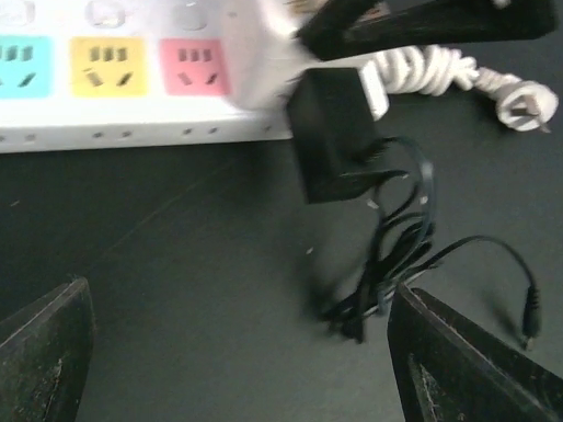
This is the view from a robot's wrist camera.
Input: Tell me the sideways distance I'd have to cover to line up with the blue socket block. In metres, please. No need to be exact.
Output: 0.10m left
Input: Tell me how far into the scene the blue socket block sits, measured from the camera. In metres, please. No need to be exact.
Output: 0.19m
